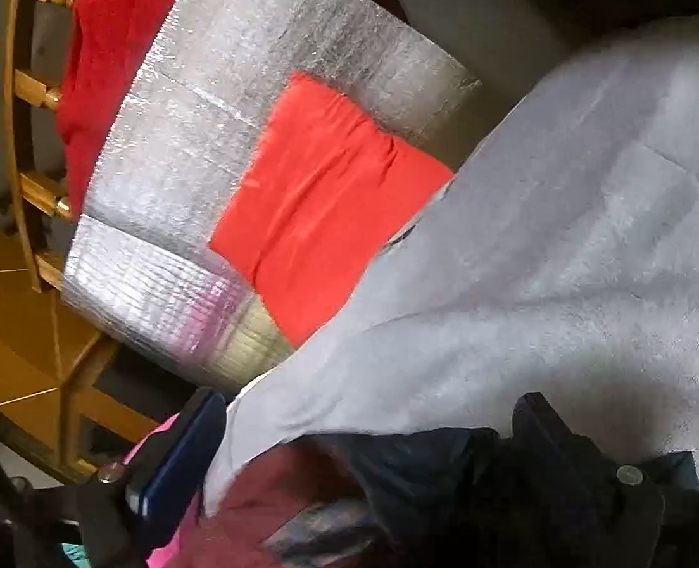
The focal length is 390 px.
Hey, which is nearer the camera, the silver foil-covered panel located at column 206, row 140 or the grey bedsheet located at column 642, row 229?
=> the grey bedsheet
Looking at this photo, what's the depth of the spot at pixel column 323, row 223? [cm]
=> 61.5cm
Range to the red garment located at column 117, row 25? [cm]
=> 57.9cm
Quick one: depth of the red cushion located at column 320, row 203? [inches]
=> 24.4in
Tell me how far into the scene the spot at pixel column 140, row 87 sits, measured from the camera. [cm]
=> 64.2cm
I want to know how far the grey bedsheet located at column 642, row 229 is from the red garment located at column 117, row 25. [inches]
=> 36.6in
